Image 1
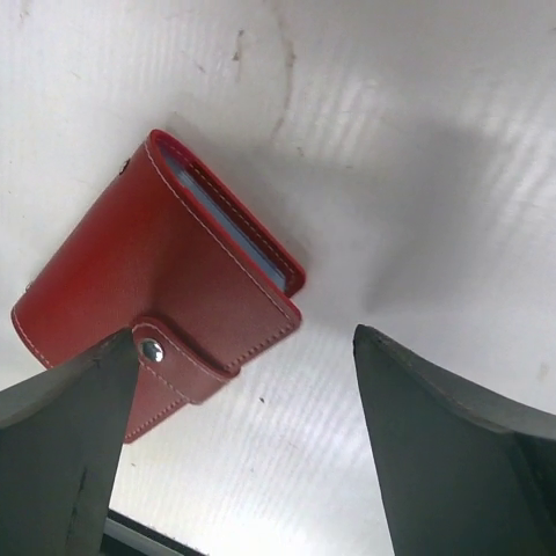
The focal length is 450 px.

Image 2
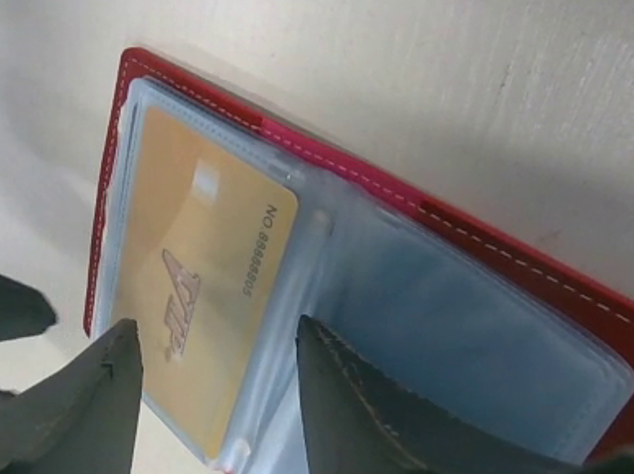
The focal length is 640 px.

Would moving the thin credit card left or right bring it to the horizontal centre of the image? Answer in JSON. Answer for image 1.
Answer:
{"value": "right"}
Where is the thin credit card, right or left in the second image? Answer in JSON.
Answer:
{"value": "left"}
